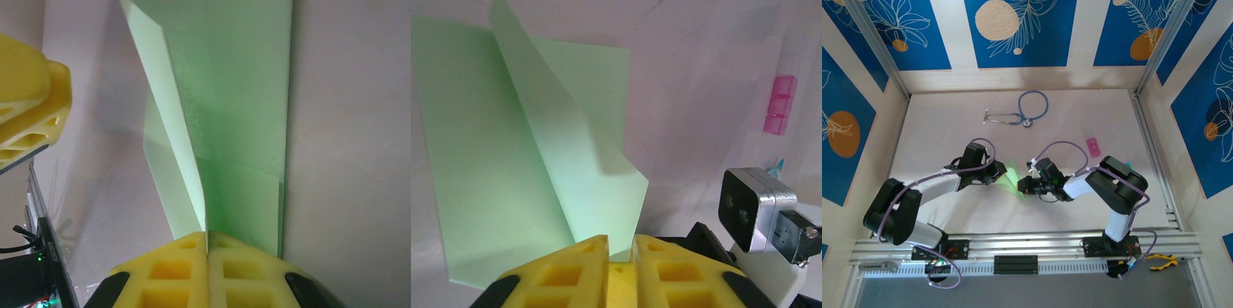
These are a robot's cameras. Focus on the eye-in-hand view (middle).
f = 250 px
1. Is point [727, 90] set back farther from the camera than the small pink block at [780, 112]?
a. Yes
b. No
b.
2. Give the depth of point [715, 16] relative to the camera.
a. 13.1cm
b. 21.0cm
b.
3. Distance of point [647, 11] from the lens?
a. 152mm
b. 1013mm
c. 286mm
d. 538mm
a.
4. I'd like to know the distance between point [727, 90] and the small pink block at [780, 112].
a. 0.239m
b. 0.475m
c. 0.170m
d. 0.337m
c.
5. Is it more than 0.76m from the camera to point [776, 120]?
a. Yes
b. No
b.
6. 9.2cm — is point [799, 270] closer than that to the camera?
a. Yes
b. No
b.
